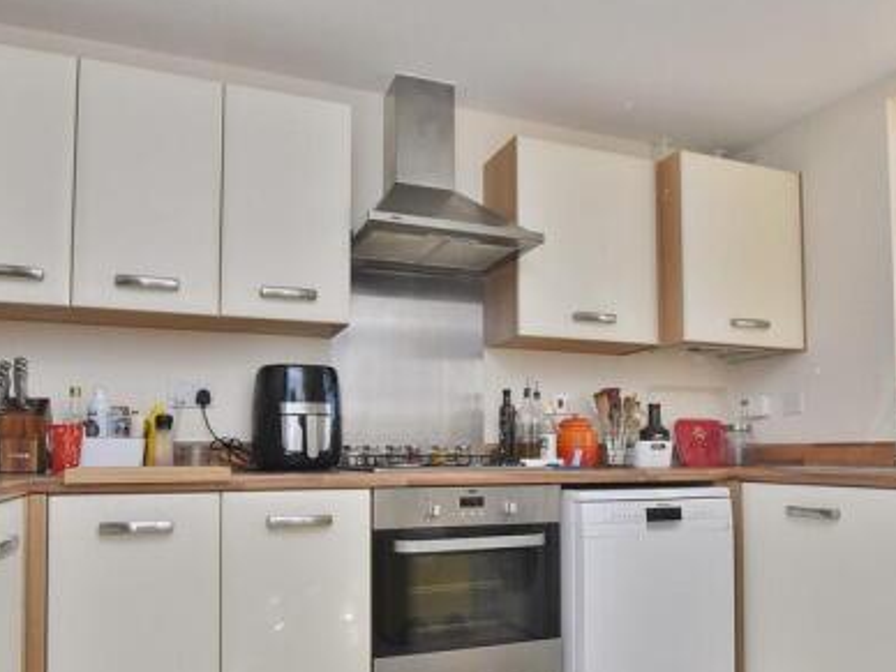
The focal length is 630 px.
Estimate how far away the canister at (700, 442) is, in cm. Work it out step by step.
Opposite edges: (672, 442), (728, 442)
Physical span ≈ 23.5 cm
Span in pixels = 728 - 672 = 56 px
Distance = focal length × physical span / span in pixels = 630 × 23.5 / 56 = 264.4 cm
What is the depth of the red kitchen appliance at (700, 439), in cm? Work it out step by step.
Opposite edges: (672, 441), (729, 441)
Physical span ≈ 23.6 cm
Span in pixels = 729 - 672 = 57 px
Distance = focal length × physical span / span in pixels = 630 × 23.6 / 57 = 260.8 cm
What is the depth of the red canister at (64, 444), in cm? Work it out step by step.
Opposite edges: (62, 421), (61, 473)
Physical span ≈ 14.6 cm
Span in pixels = √((62 - 61)² + (473 - 421)²) = 52 px
Distance = focal length × physical span / span in pixels = 630 × 14.6 / 52 = 176.9 cm
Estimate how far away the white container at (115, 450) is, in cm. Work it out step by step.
Opposite edges: (81, 452), (143, 452)
Physical span ≈ 18.2 cm
Span in pixels = 143 - 81 = 62 px
Distance = focal length × physical span / span in pixels = 630 × 18.2 / 62 = 184.9 cm
